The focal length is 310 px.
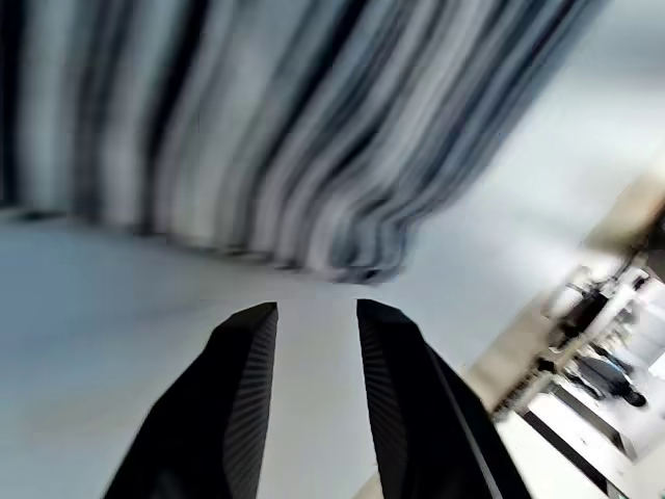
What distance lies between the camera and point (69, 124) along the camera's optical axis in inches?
2.76

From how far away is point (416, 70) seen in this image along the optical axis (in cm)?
10.1

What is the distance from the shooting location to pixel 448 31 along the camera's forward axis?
0.332 ft

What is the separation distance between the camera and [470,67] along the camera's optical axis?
115 mm

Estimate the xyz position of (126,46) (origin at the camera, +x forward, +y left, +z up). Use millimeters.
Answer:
(68, 44, 49)

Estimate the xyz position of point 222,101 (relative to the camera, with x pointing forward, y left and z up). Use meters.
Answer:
(0.079, 0.027, 0.043)

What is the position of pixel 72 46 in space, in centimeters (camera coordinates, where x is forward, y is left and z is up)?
(6.4, 5.4, 4.7)

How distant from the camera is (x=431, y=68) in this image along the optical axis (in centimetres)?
10.5

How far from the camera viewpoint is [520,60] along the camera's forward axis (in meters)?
0.130

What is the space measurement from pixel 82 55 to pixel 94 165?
0.90 inches

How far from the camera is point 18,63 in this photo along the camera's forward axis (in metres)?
0.061

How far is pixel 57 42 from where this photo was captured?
2.47 inches

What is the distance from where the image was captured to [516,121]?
0.150 metres
